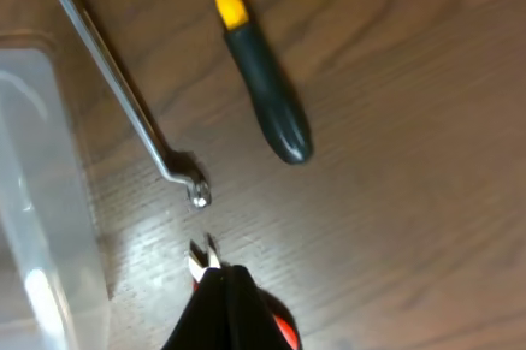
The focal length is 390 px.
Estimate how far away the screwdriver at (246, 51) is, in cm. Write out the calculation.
Real size ≈ 1.8 cm
Edge pixels: (233, 57), (268, 43)
Apparent size = √((268 - 233)² + (57 - 43)²) = 38 px
Depth = focal length · real size / apparent size = 390 · 1.8 / 38 = 18.5 cm
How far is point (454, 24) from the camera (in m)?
0.20
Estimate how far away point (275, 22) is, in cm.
19.3
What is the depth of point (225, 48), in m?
0.20
